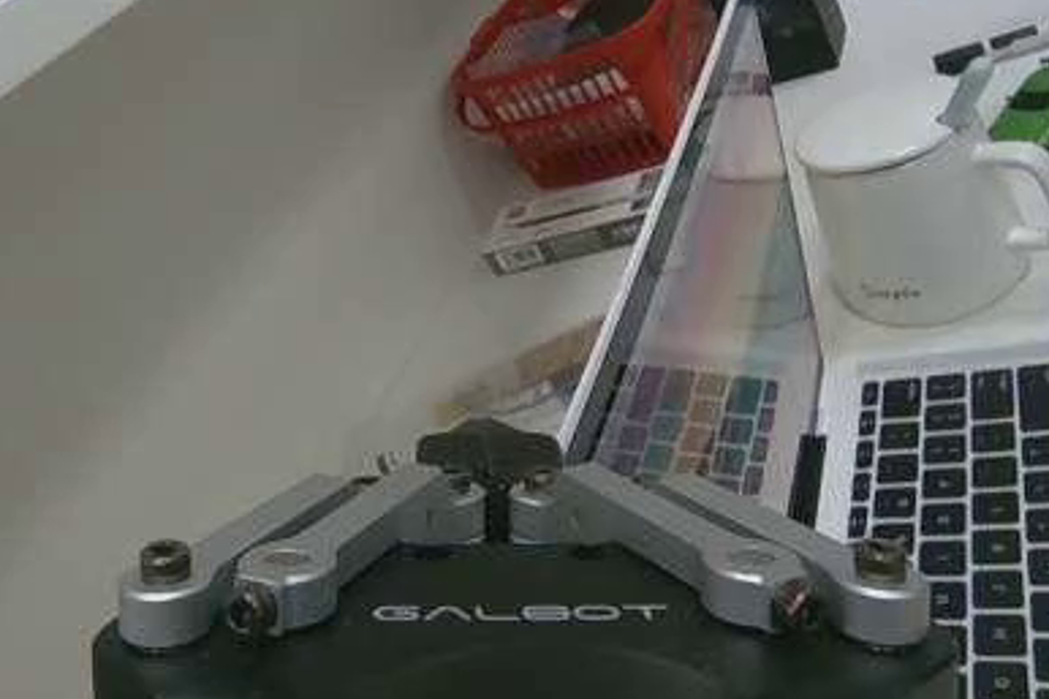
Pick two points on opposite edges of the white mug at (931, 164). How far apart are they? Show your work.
Physical size: about 11.2 cm
Opposite edges: (909, 85), (973, 310)
Size in pixels = sqrt((973 - 909)^2 + (310 - 85)^2) = 234 px
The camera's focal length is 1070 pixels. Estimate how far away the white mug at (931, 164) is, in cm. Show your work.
Depth = focal length * physical size / size in pixels = 1070 * 11.2 / 234 = 51.2 cm
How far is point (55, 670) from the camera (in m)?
0.48
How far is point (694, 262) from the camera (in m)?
0.32
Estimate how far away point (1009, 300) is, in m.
0.51
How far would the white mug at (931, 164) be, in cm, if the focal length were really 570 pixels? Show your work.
Depth = focal length * physical size / size in pixels = 570 * 11.2 / 234 = 27.3 cm
